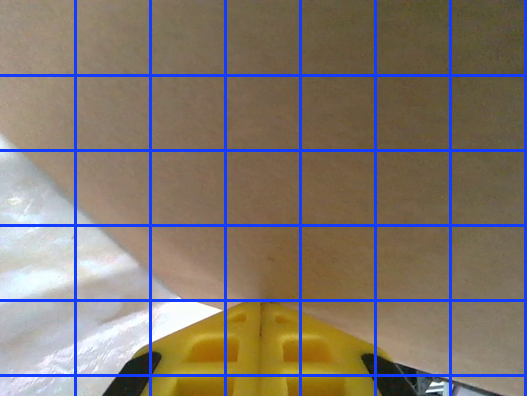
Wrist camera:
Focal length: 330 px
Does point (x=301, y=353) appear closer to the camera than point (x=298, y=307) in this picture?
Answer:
Yes
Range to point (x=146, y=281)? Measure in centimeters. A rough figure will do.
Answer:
Around 15cm.
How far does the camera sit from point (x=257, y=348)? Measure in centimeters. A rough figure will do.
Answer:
Depth: 7cm.
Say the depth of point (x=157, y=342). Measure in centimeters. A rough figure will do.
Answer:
I'd estimate 7cm.
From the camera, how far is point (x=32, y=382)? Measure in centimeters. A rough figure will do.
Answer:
12cm.
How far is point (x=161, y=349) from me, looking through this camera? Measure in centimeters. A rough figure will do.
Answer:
It's roughly 6cm from the lens.
